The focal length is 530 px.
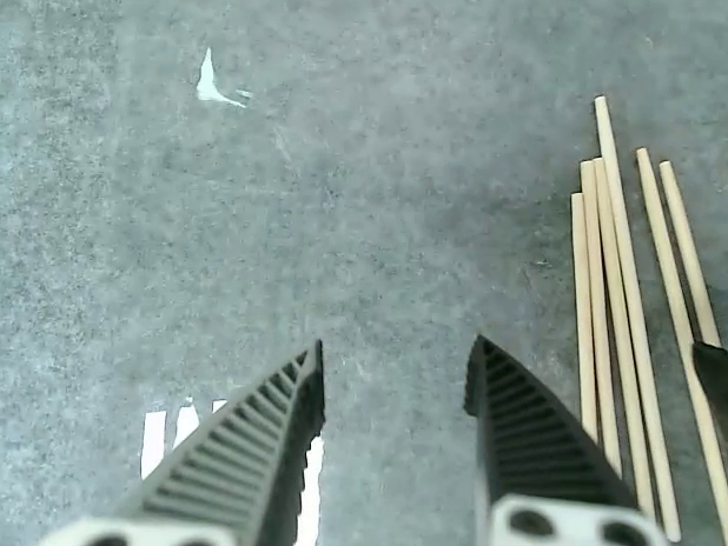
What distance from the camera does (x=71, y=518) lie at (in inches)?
9.80

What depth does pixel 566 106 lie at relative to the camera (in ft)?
0.779

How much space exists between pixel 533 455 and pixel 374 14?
21.5 cm

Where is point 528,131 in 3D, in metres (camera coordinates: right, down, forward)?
(0.073, -0.063, 0.238)

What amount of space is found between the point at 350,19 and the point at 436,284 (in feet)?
0.417

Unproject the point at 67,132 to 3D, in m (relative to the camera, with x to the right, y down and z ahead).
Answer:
(-0.139, -0.066, 0.251)

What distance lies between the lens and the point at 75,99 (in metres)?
0.251

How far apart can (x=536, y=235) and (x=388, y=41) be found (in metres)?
0.111

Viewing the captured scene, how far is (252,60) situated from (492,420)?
20.8cm

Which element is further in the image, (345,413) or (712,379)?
(345,413)

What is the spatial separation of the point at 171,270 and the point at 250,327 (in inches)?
1.79

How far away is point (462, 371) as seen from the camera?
0.239 metres

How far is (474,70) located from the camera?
9.45 inches

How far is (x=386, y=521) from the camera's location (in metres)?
0.240

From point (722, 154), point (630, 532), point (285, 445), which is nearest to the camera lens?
point (630, 532)

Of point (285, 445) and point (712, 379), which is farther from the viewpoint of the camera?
point (712, 379)

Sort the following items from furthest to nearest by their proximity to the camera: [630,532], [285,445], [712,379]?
[712,379] > [285,445] > [630,532]

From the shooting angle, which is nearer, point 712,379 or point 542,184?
point 712,379

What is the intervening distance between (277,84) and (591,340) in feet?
0.600

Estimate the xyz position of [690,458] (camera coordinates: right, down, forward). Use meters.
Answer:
(0.143, 0.081, 0.233)

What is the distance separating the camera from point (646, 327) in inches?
9.25

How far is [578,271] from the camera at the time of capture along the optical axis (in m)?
0.235

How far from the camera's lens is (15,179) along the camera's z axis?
0.252 meters
